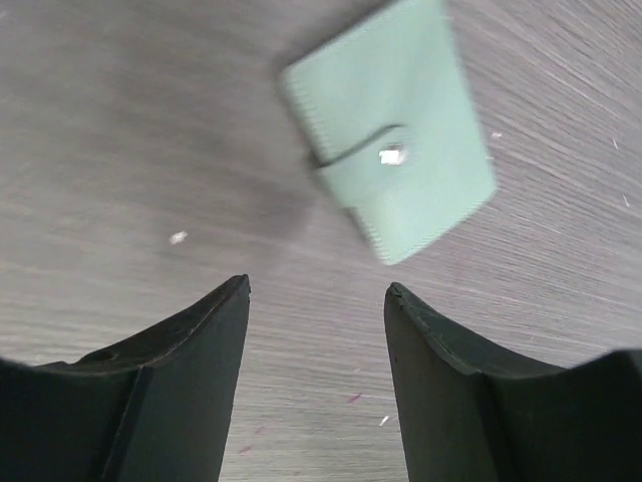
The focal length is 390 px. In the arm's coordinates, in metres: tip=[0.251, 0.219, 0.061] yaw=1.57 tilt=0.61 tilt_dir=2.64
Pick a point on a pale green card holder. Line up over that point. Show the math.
Pale green card holder: pixel (382, 90)
Spot straight below the gripper: (285, 245)
Gap right in the image ≈ 0.044 m
Gap up in the image ≈ 0.072 m
Image right, in the arm's axes = (cos(yaw), sin(yaw)) = (cos(1.57), sin(1.57)) = (0.001, 1.000)
Image up, in the arm's axes = (-sin(yaw), cos(yaw)) = (-1.000, 0.001)
Move = gap right × image right + gap up × image up = 0.044 × (0.001, 1.000) + 0.072 × (-1.000, 0.001) = (-0.072, 0.044) m
Target = tip + move = (0.251, 0.219) + (-0.072, 0.044) = (0.179, 0.263) m
Distance to move = √((-0.072)² + 0.044²) = 0.084 m
Lined up already (within 0.02 m)? 0.084 ≥ 0.02, so no
